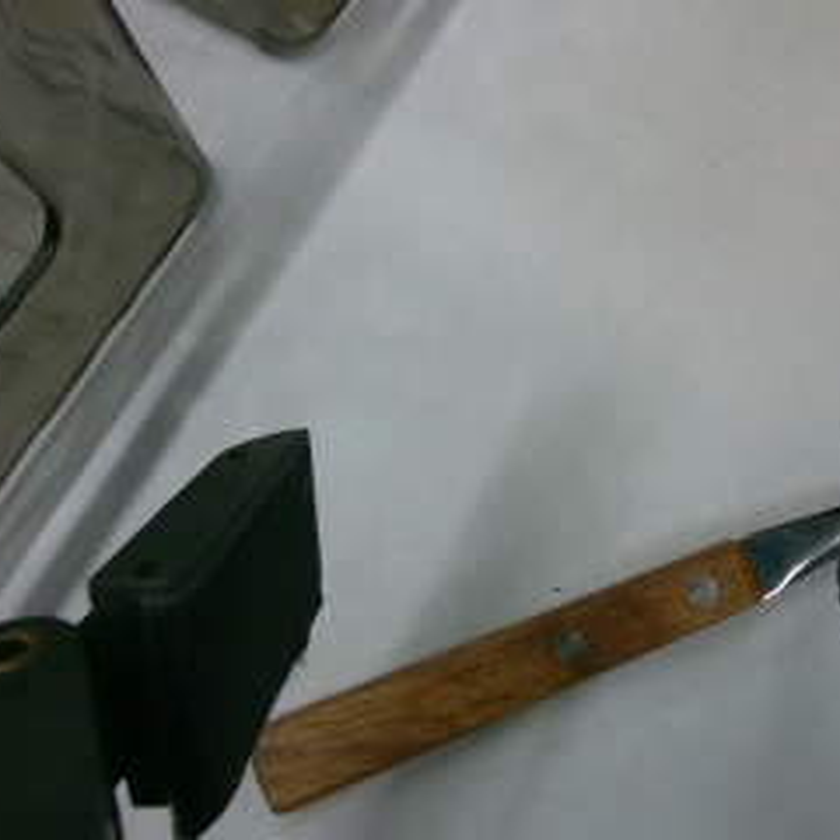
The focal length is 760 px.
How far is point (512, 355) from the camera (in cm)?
16.6
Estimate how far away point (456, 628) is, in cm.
15.0
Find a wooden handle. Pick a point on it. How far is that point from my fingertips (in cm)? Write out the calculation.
Where the fingertips would meet: pixel (586, 464), depth ~ 11.2 cm
Wooden handle: pixel (397, 715), depth ~ 13.7 cm
Ahead = object depth - fingertip depth = 13.7 - 11.2 = 2.5 cm
Right of the fingertips ~ -3.2 cm
Down from the fingertips ~ 4.7 cm
Distance = sqrt(ahead**2 + right**2 + down**2) = sqrt(2.5**2 + (-3.2)**2 + 4.7**2) = 6.2 cm
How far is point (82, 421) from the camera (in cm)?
15.9
